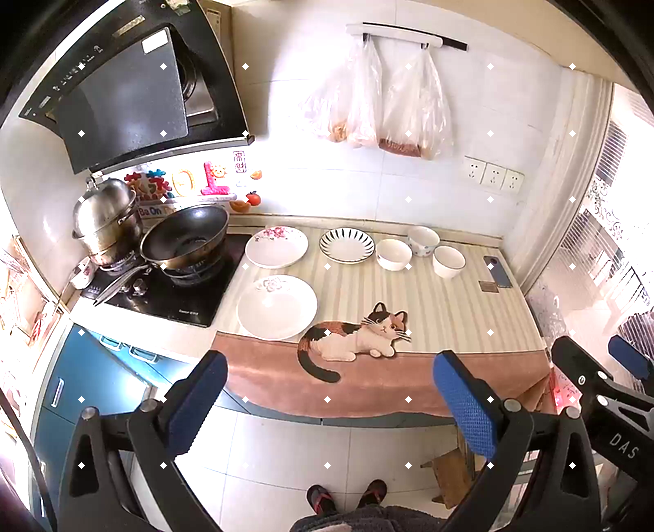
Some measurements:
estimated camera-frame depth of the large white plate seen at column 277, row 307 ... 26.0 inches
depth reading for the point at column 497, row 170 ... 26.0 inches
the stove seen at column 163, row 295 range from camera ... 26.3 inches
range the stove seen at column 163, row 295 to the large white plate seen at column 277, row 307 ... 15.1 inches
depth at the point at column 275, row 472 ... 36.0 inches
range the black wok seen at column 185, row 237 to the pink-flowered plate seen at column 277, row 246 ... 12.8 inches
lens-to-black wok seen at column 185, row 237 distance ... 29.1 inches
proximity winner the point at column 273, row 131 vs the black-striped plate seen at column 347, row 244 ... the point at column 273, row 131
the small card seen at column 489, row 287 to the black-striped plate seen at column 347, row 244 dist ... 20.4 inches
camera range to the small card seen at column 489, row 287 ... 28.6 inches
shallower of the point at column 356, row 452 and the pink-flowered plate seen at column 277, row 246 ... the pink-flowered plate seen at column 277, row 246
